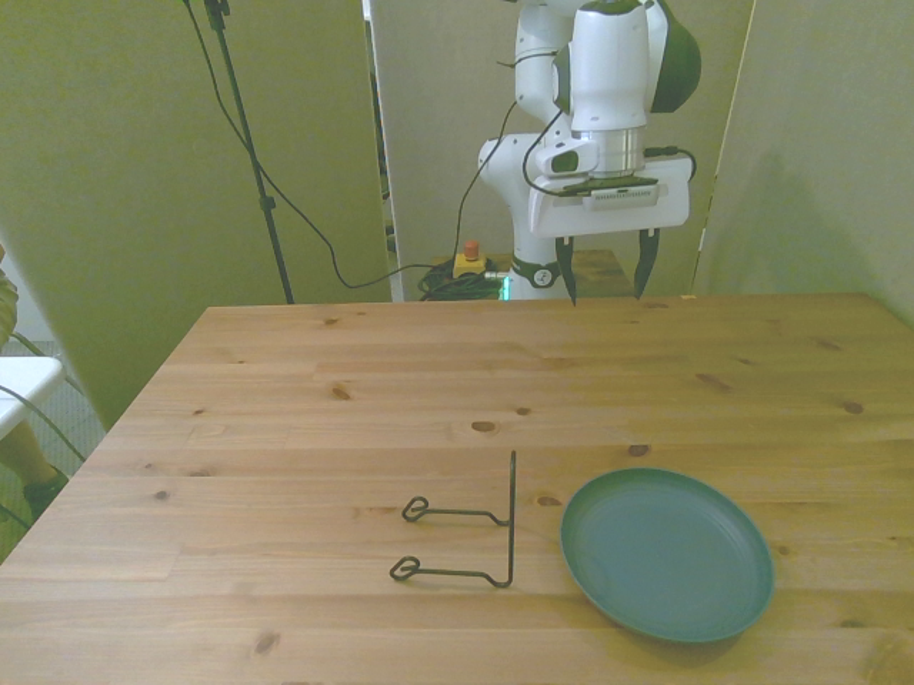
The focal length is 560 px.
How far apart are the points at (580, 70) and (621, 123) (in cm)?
7.4
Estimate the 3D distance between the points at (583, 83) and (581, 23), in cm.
5.9
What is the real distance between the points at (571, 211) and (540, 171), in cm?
6.6
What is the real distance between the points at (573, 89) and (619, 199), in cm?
14.0
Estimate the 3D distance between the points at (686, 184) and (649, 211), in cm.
5.2
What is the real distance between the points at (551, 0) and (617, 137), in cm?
32.6
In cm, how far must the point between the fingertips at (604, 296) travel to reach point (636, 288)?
4.2
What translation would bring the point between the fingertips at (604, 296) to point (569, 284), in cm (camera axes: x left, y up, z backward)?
5.3, 1.4, 2.0
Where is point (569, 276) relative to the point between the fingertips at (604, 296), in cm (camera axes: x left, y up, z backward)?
5.4, 2.4, 2.5
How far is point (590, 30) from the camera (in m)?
0.590
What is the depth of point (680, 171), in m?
0.667
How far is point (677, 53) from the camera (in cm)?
66.2
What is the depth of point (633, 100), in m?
0.613
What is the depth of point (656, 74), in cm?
67.0
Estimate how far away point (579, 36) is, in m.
0.604
